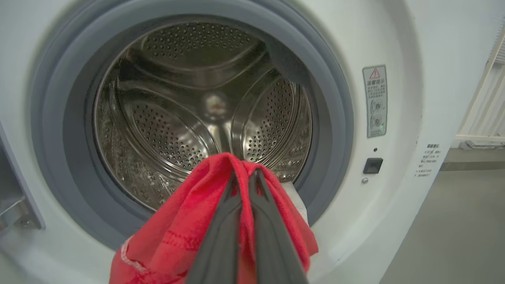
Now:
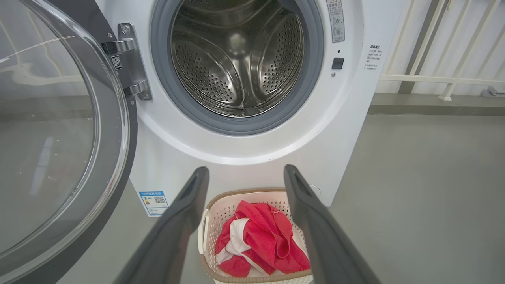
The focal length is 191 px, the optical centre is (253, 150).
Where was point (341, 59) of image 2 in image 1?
[379, 160]
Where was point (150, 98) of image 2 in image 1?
[37, 226]
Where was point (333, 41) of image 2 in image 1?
[368, 135]
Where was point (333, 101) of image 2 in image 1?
[361, 218]
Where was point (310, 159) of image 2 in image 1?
out of view
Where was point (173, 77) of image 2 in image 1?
[79, 190]
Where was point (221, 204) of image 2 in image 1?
out of view
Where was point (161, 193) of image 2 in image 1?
out of view
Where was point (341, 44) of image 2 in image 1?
[380, 139]
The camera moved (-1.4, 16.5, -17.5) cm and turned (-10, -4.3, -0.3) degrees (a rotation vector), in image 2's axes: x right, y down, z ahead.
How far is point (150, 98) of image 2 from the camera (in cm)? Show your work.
Match in image 1: (37, 226)
Lens distortion: too large to triangulate
Estimated depth ≈ 41.6 cm
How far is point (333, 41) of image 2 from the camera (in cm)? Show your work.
Match in image 1: (368, 135)
Lens distortion: small
Without the rotation = (368, 135) rotated by (10, 4.3, 0.3) degrees = (393, 100)
Disparity in x = 393 − 333 = 60 px
Pixels from centre = 393 − 253 = 140 px
Depth = (focal length × move right − pixels from centre × move ahead) ÷ disparity = (191 × (-1.4) − 140 × (-17.5)) ÷ 60 = (-267.4 − (-2450)) ÷ 60 = 2182.6 ÷ 60 = 36.4 cm
